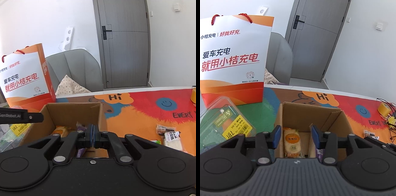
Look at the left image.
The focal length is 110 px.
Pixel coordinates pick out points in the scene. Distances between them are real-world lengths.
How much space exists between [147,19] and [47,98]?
75.71 inches

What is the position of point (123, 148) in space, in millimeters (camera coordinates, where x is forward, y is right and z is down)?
(70, 17, 34)

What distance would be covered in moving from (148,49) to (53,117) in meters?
1.91

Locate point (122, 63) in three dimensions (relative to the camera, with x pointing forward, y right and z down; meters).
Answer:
(1.835, 0.411, -0.593)

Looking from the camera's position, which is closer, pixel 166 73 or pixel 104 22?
pixel 166 73

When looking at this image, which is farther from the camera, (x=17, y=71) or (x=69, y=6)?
(x=69, y=6)

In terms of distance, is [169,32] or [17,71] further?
[169,32]

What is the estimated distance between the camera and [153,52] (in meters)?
1.56

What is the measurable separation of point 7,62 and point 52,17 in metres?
1.69

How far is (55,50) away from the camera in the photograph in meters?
1.70

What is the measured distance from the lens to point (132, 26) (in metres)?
1.49

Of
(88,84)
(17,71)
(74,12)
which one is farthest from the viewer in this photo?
(74,12)

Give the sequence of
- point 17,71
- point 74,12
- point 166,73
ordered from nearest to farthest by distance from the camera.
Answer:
point 17,71
point 166,73
point 74,12

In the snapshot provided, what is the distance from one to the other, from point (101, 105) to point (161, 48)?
151.5cm

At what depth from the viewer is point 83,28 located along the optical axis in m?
1.54

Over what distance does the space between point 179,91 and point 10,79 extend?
0.75 metres

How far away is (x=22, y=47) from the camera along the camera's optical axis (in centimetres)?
161.2

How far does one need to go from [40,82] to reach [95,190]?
40.2 cm

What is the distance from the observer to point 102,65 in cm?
186.8

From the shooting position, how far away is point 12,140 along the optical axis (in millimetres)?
233

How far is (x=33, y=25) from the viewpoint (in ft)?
4.69

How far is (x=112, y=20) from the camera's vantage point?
1.46 m

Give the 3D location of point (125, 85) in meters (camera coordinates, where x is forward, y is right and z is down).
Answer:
(2.062, 0.522, -0.230)
